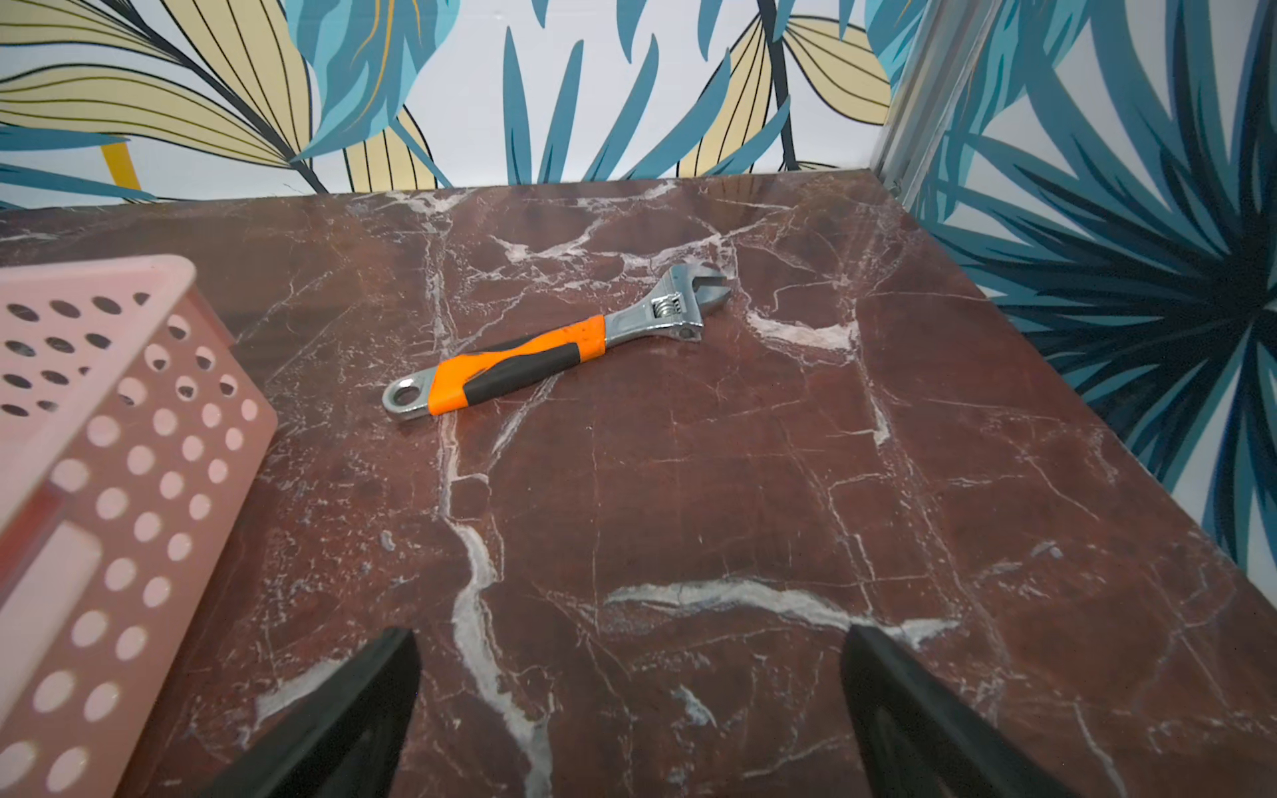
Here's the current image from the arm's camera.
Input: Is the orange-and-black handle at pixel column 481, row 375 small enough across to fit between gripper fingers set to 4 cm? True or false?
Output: true
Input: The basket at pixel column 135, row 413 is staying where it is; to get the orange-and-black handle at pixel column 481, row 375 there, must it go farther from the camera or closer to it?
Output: closer
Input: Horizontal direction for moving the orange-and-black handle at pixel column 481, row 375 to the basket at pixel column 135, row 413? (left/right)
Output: left
